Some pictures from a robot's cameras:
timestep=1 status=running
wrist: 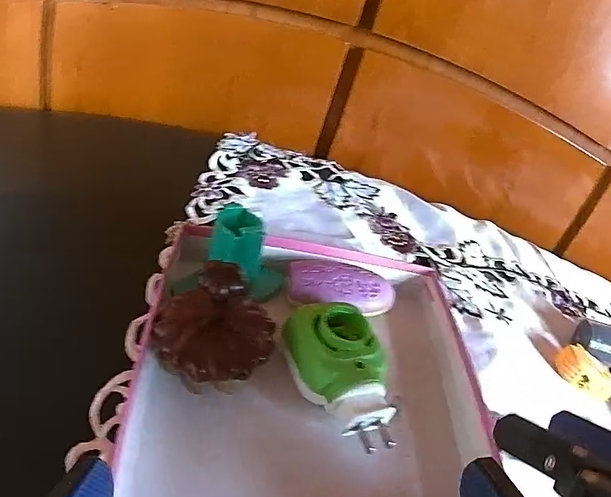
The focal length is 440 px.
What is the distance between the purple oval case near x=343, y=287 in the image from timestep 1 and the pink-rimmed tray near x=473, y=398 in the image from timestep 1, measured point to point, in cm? ~10.9 cm
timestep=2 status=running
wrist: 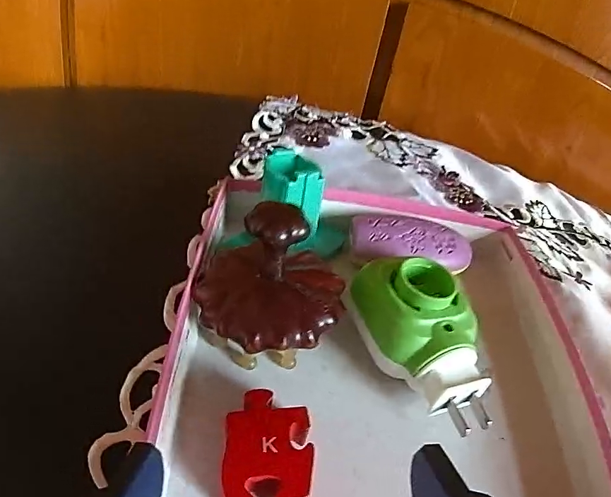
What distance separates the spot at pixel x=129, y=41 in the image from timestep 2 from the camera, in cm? ~45.8 cm
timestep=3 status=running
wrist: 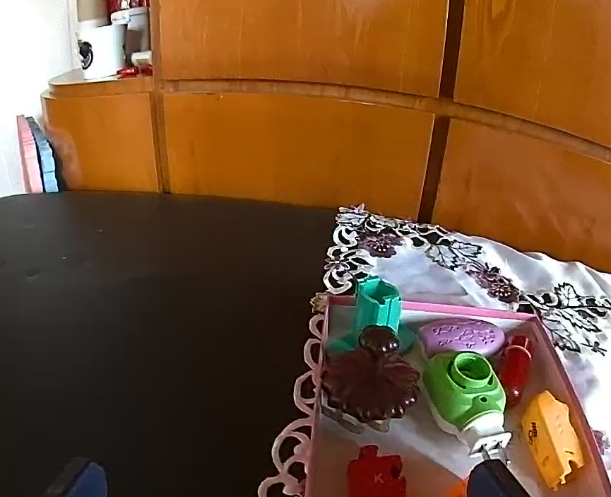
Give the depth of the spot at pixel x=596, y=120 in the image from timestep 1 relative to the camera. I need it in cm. ~46.6 cm
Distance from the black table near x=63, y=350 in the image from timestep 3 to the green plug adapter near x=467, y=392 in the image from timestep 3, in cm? ~32.0 cm
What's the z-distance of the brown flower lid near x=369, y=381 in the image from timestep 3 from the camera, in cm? ~25.7 cm
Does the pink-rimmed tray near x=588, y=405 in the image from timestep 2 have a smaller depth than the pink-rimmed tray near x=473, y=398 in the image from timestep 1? Yes
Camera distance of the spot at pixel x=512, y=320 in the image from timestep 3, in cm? ~34.3 cm
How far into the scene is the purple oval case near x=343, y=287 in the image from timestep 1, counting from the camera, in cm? ~27.9 cm
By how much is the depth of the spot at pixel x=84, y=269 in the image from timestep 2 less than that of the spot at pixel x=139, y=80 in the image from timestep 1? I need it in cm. 27.3 cm
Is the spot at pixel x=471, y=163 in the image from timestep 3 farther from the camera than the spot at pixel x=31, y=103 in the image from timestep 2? Yes
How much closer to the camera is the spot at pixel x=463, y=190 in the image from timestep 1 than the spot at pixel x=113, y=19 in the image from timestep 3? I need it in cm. 16.0 cm
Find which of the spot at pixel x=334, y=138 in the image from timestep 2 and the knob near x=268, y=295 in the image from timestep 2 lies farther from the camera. The spot at pixel x=334, y=138 in the image from timestep 2
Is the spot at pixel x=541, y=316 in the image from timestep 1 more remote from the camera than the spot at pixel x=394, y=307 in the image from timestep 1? Yes
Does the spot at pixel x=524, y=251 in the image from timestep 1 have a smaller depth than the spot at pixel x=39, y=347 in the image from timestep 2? No
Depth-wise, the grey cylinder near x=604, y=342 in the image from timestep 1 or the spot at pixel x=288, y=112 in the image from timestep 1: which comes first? The grey cylinder near x=604, y=342 in the image from timestep 1
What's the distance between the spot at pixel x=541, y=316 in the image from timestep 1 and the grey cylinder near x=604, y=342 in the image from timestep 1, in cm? ~7.2 cm
